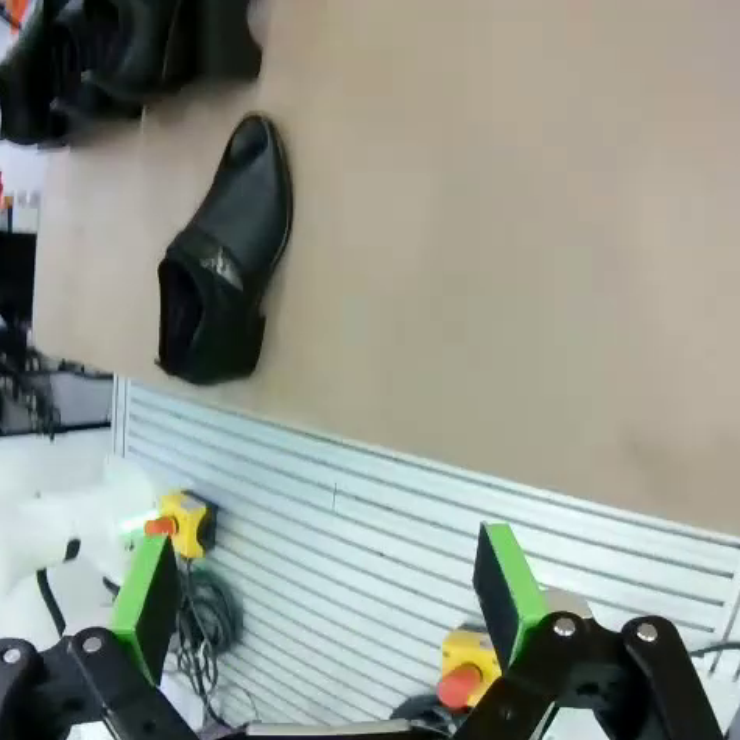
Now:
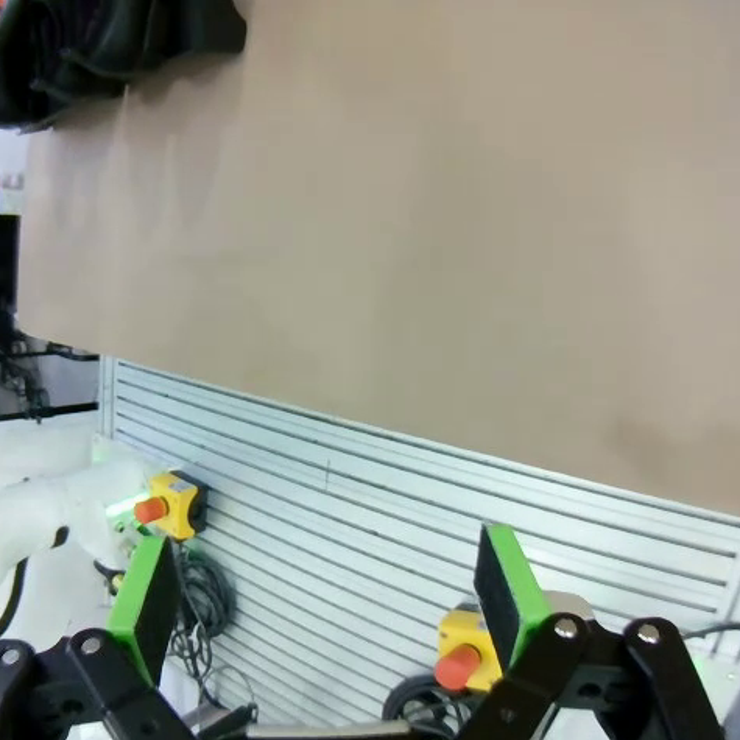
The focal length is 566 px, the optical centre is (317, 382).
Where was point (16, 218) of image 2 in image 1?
[31, 237]
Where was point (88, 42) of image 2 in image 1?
[108, 66]
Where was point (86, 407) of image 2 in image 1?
[98, 425]
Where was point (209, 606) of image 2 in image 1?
[216, 624]
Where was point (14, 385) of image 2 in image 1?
[26, 402]
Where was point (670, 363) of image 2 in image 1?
[668, 386]
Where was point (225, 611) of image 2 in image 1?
[231, 630]
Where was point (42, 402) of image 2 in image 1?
[54, 419]
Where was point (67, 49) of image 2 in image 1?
[88, 71]
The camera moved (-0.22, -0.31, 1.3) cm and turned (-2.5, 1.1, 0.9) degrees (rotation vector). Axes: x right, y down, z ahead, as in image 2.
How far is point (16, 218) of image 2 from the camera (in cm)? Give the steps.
In image 1: (31, 237)
Lens distortion: too large to triangulate
Estimated depth ≈ 181.9 cm
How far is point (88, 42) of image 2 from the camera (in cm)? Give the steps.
In image 1: (108, 66)
Lens distortion: too large to triangulate
Estimated depth ≈ 44.0 cm
